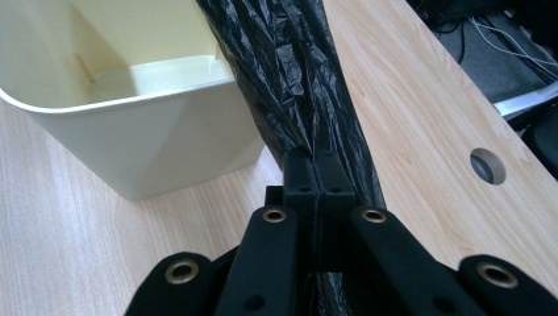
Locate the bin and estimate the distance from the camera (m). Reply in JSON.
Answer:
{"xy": [132, 131], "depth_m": 0.147}

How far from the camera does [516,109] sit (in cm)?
134.7

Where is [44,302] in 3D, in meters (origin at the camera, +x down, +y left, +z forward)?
(0.101, 0.164, 0.199)

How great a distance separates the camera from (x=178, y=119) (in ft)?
0.509

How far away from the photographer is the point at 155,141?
16.6cm

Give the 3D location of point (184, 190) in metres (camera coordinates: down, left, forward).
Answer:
(0.029, 0.084, 0.255)

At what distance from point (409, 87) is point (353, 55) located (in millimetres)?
86

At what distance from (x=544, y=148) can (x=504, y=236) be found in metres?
0.522

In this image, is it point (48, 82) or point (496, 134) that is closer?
point (48, 82)

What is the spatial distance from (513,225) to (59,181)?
456mm

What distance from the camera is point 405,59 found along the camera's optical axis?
1.322 feet

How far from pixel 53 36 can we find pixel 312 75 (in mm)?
206

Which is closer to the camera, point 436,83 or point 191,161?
point 191,161

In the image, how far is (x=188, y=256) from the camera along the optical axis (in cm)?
6.2

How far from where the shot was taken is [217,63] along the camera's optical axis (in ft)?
1.063

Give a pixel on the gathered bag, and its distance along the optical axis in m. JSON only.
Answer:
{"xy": [296, 79], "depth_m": 0.130}

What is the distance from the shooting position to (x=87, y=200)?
0.233 metres

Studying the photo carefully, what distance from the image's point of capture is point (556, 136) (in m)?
0.674

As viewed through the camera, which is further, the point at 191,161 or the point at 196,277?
the point at 191,161
